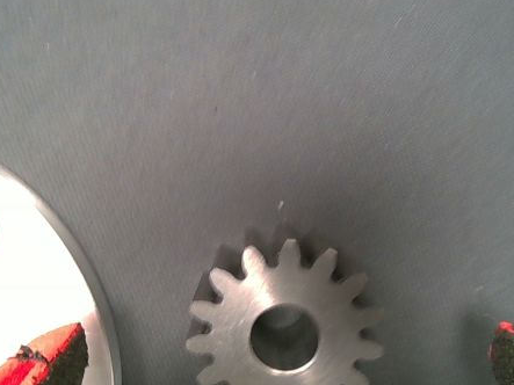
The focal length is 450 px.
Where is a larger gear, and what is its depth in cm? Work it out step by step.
Pixel: (292, 285)
Edge pixels: (212, 356), (362, 308)
Span in pixels = sqrt((362 - 212)**2 + (356 - 308)**2) = 157 px
Physical span ~ 3.4 cm
Depth = focal length * physical span / span in pixels = 450 * 3.4 / 157 = 9.7 cm
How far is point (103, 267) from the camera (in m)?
0.117
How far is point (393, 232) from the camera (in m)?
0.119
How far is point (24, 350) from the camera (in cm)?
8.2
